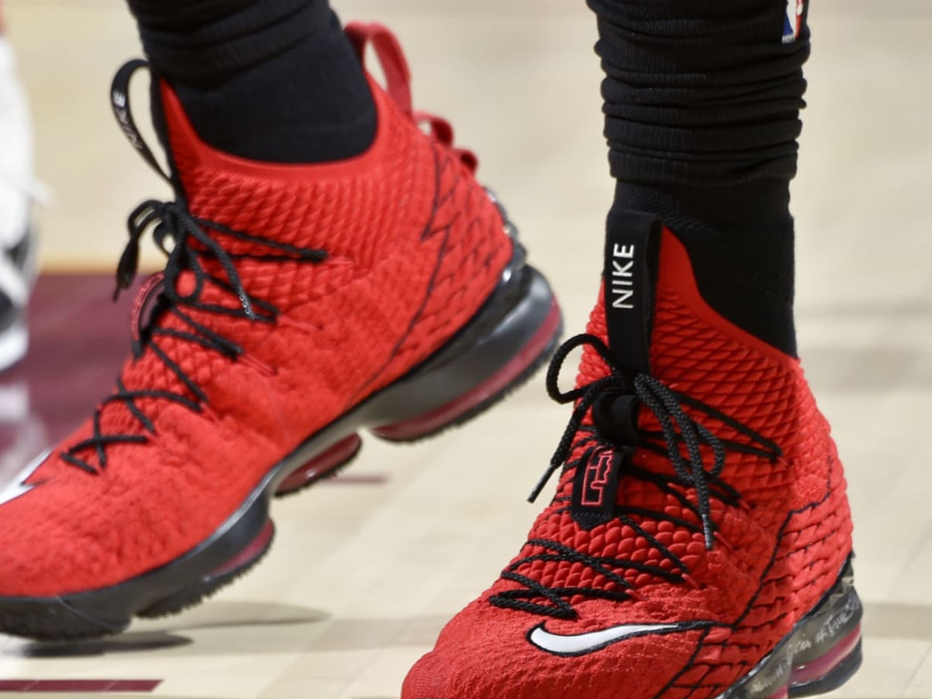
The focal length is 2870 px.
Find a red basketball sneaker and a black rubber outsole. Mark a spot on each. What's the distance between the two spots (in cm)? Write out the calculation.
Red basketball sneaker: at (259, 365), depth ~ 131.1 cm
Black rubber outsole: at (250, 523), depth ~ 131.9 cm
Gap in the image plane ~ 7.3 cm
Depth gap = 131.9 - 131.1 = 0.8 cm
Total distance = sqrt(gap in the image plane**2 + depth gap**2) = sqrt(7.3**2 + 0.8**2) = 7.3 cm
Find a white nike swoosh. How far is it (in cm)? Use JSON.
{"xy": [604, 636], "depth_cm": 113.0}
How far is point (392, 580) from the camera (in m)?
1.416
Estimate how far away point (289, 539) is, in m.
1.498
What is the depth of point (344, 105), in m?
1.349
